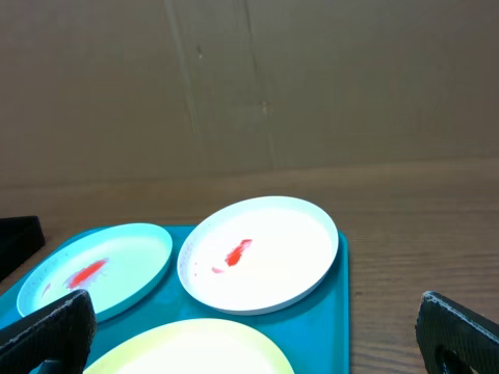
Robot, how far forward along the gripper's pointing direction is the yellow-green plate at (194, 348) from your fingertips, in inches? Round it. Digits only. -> 5
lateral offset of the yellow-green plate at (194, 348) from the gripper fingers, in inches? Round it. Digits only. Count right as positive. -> -2
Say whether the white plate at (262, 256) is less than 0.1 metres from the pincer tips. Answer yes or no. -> No
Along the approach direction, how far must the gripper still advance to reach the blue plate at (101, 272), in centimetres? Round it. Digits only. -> 28
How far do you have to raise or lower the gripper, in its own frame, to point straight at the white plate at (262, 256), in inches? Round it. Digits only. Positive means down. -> 7
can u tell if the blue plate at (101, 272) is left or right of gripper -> left
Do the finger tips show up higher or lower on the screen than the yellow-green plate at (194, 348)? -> Higher
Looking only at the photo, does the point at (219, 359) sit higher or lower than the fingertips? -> Lower
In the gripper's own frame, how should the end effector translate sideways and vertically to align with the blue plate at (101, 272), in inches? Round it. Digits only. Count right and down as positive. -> -8, 9
